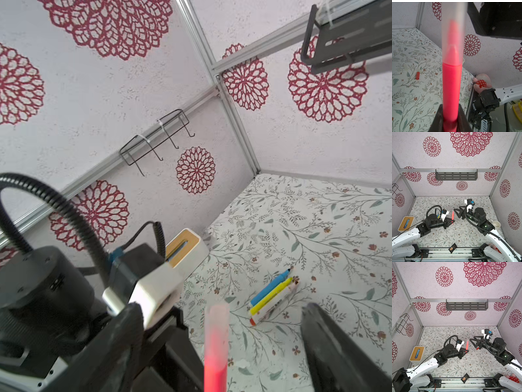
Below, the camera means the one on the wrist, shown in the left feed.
need distance pixel 308,109 to pixel 291,44
1) 0.239 m
2) 0.170 m
=> 2) 0.170 m
Determine whether pixel 116,73 is located at a distance greater than 0.86 m from the camera.
1) Yes
2) No
=> 2) No
Hey, which is nearer the camera, pixel 245,296 or pixel 65,273?
1) pixel 65,273
2) pixel 245,296
=> 1) pixel 65,273
